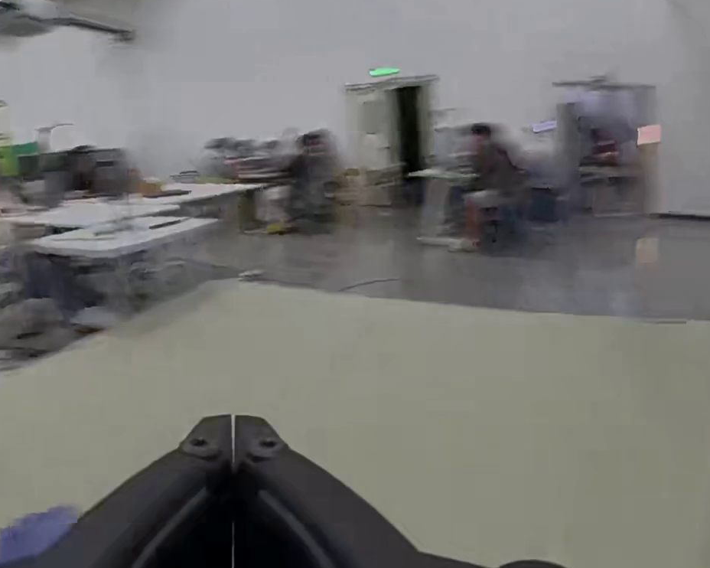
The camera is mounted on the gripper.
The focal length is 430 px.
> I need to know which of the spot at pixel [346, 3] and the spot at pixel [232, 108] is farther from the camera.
spot at pixel [232, 108]
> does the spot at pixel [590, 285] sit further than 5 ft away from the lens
yes
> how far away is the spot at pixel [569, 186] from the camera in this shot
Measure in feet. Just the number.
22
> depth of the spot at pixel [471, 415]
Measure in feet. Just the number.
3
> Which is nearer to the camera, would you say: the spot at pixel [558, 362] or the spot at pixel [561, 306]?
spot at pixel [558, 362]
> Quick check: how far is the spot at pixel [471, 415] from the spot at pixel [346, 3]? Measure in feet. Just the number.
25
